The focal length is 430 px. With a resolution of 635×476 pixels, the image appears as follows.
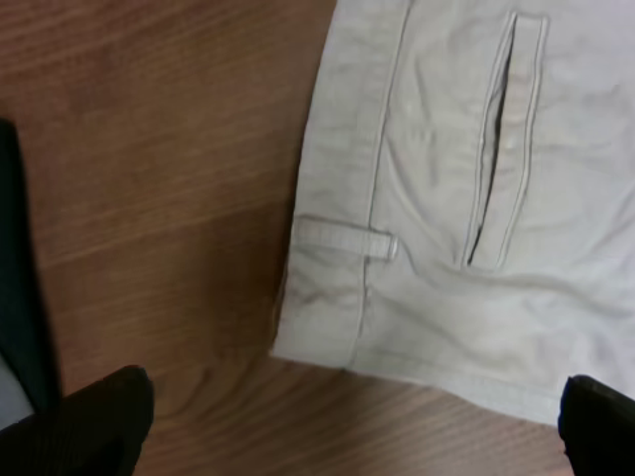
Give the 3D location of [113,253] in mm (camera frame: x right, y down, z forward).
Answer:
(-129, 10, 285)

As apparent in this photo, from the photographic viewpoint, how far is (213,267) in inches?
10.96

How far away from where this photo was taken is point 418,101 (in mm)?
260

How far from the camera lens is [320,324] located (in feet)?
0.895

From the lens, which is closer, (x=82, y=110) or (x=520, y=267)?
(x=520, y=267)

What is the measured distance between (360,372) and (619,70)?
24.7cm

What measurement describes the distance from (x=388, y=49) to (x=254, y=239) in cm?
14.4

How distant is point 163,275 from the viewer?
282mm

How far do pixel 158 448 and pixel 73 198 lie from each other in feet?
0.556

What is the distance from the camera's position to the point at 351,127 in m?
0.265

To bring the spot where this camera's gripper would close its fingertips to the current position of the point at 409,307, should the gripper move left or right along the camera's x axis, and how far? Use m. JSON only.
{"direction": "right", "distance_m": 0.050}

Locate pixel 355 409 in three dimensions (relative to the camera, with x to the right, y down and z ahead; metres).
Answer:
(0.024, 0.110, 0.273)

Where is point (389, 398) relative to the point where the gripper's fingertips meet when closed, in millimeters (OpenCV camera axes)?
(38, 69, 175)

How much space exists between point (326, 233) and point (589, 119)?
178 mm

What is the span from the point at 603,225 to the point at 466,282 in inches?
3.66

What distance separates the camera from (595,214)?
251 mm

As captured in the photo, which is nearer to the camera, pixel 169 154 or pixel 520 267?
pixel 520 267

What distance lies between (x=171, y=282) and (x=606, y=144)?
28.6cm

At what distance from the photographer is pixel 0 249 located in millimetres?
270

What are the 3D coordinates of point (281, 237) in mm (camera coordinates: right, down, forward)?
(-22, 0, 273)

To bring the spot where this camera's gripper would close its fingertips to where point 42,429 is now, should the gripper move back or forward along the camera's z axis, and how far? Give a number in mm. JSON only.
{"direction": "back", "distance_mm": 26}

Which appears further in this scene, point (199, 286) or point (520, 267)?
point (199, 286)

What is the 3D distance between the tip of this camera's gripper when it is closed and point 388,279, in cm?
17.6

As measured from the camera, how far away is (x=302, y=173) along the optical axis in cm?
27.0

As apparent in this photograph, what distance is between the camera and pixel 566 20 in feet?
0.813
